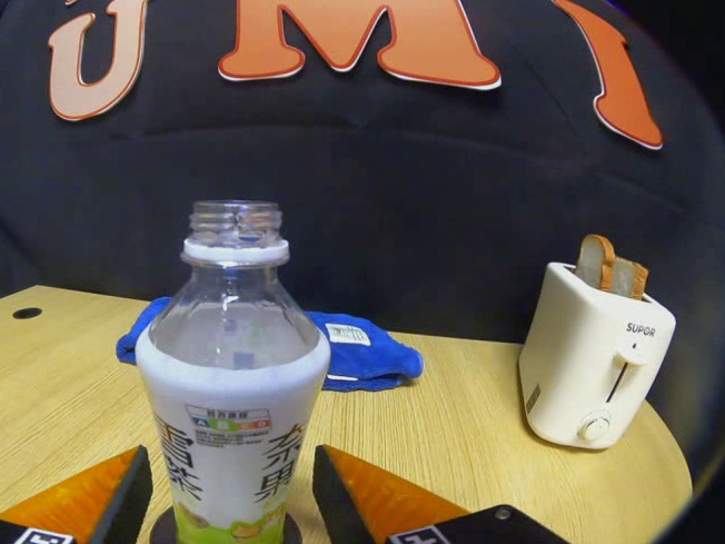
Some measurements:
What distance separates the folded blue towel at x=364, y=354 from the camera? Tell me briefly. Looks like 0.367 meters.
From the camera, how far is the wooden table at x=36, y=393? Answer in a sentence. I'd say 0.208 meters.
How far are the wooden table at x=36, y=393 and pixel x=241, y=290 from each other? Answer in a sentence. They're about 0.318 meters apart.
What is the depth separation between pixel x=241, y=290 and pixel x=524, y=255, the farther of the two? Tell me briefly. Close to 0.368 meters.
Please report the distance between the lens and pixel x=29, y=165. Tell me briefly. Around 0.389 meters.
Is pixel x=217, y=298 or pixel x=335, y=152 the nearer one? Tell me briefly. Closer: pixel x=217, y=298
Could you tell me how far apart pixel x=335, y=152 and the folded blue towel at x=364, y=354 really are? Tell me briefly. 0.253 meters
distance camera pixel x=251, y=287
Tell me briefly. 0.079 meters, roughly.
